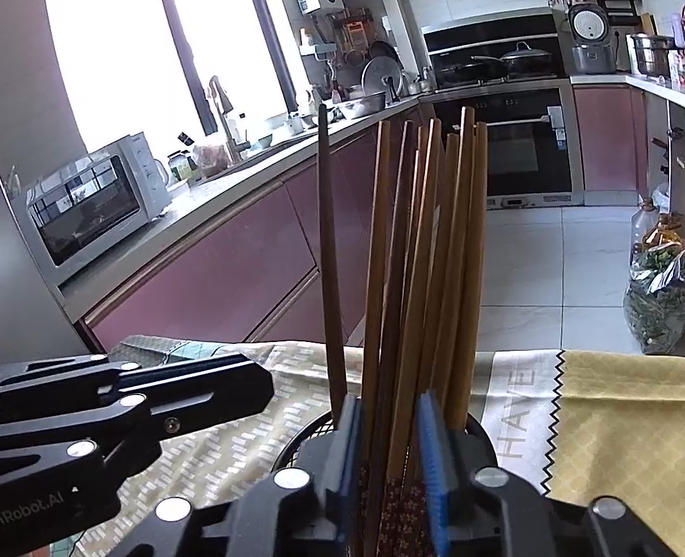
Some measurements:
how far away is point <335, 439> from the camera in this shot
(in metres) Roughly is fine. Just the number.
0.1

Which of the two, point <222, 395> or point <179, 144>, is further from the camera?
point <179, 144>

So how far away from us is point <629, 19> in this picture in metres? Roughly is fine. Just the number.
1.5

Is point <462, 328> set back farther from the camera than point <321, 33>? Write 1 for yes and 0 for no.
0

